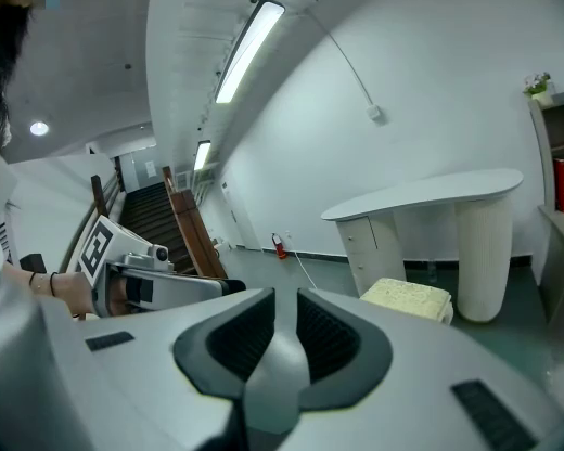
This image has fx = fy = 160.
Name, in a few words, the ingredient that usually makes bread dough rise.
Yeast
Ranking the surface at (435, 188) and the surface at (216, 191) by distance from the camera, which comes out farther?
surface at (216, 191)
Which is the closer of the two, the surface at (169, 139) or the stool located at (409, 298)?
stool located at (409, 298)
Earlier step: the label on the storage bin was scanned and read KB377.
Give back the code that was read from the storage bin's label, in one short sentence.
The storage bin's label read KB377.
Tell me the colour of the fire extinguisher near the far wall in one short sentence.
The fire extinguisher is red.
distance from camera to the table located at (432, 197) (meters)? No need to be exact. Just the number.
0.6
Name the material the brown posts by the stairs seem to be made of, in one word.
Wood
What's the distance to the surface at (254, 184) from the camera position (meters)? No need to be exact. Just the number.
2.5
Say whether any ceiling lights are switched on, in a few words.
Yes, they are on.
